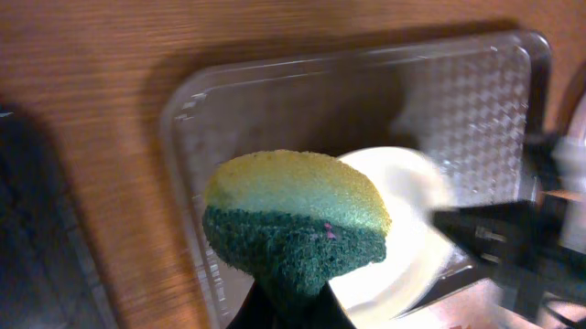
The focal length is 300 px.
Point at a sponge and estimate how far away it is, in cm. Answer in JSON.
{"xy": [298, 220], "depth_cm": 7.5}
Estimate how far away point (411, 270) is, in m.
0.330
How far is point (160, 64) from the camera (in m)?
0.216
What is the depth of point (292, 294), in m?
0.068
